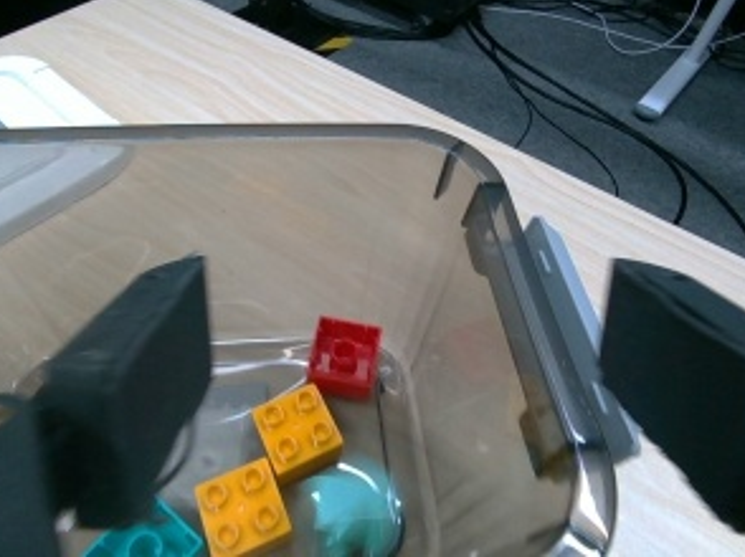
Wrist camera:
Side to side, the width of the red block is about 31 millimeters.
